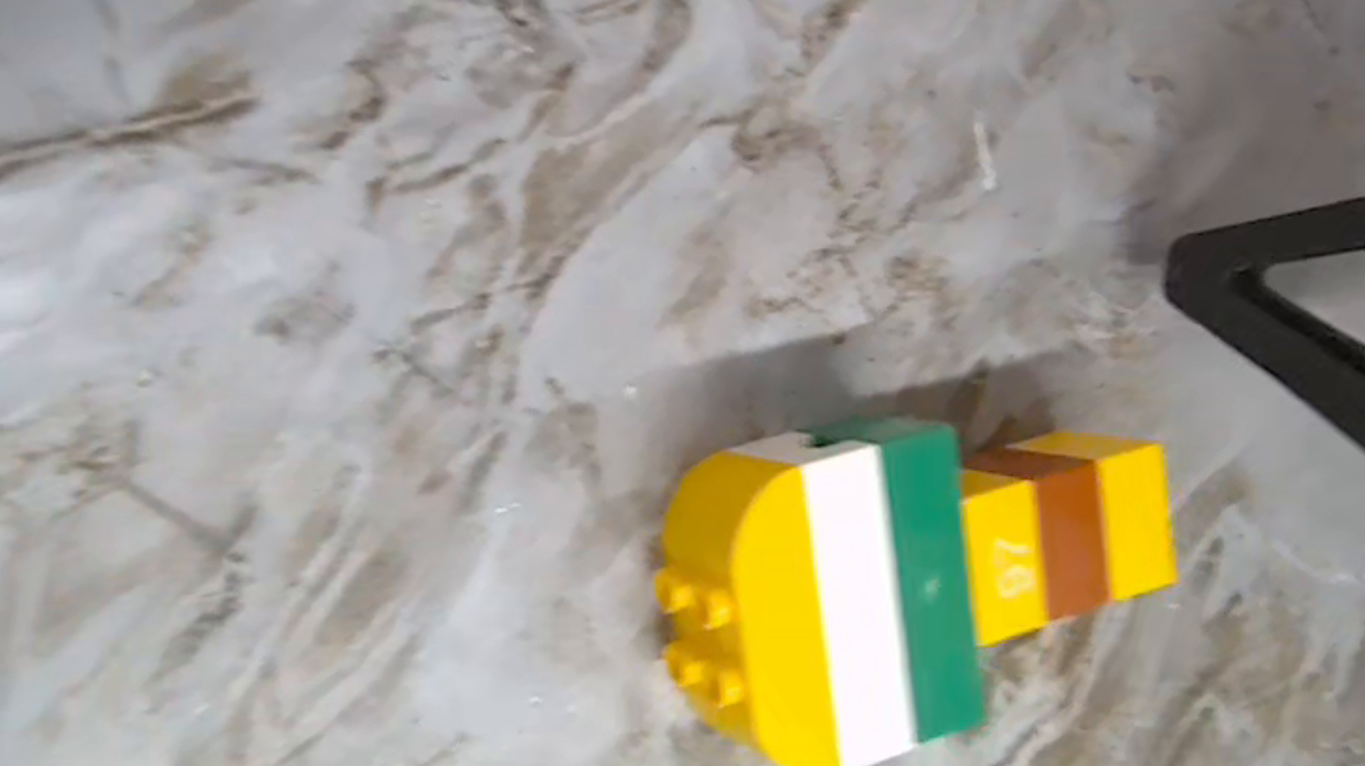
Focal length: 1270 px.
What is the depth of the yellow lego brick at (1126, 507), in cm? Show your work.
True size ≈ 4.1 cm
Opposite edges: (1083, 433), (1172, 584)
Apparent size = sqrt((1172 - 1083)^2 + (584 - 433)^2) = 175 px
Distance = focal length * true size / apparent size = 1270 * 4.1 / 175 = 29.8 cm
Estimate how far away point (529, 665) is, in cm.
27.7
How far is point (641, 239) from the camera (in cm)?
28.1
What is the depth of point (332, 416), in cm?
25.8
